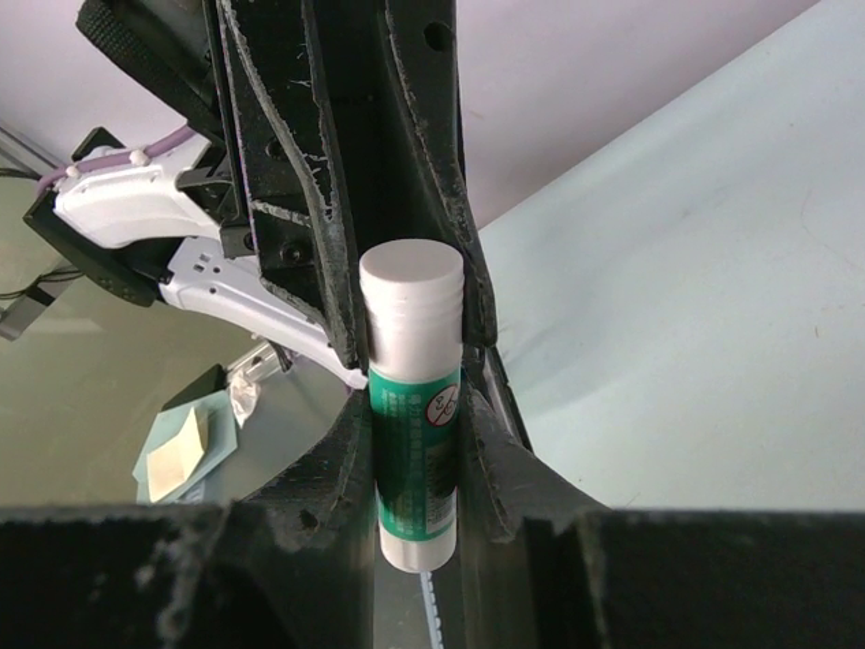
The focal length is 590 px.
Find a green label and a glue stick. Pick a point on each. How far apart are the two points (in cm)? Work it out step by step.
Green label: at (414, 409), depth ≈ 11.2 cm
Glue stick: at (410, 269), depth ≈ 10.4 cm
Difference in the image plane ≈ 2.6 cm
Depth difference = 11.2 - 10.4 = 0.8 cm
Straight-line distance = √(difference in the image plane² + depth difference²) = √(2.6² + 0.8²) = 2.7 cm
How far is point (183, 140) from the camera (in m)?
0.332
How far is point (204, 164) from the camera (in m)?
0.307
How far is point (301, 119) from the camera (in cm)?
12.8
